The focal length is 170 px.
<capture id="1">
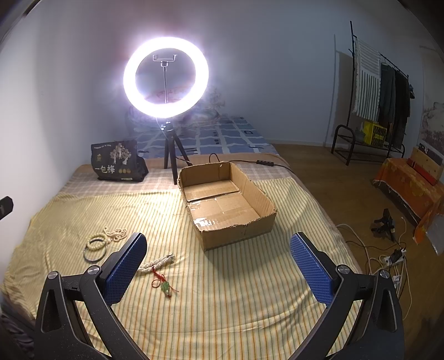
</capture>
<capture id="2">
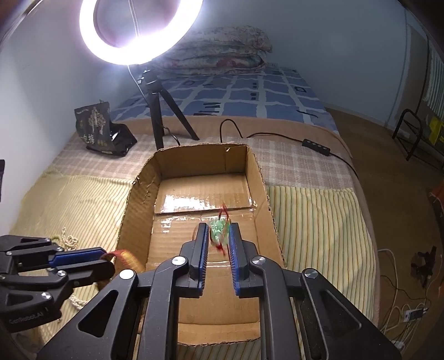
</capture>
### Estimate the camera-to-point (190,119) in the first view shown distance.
122 cm

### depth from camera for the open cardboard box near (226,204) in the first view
45 cm

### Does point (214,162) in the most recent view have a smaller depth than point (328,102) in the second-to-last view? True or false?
true

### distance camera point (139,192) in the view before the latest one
49 cm

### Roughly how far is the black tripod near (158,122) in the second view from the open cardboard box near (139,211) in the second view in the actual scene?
19 cm

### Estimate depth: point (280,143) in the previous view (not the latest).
190 cm

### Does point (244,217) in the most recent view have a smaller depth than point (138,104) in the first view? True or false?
true

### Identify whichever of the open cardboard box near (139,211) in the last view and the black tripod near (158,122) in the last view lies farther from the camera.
the black tripod

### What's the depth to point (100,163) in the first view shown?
54 cm

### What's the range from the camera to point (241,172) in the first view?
48 cm

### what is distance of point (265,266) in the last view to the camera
7 cm

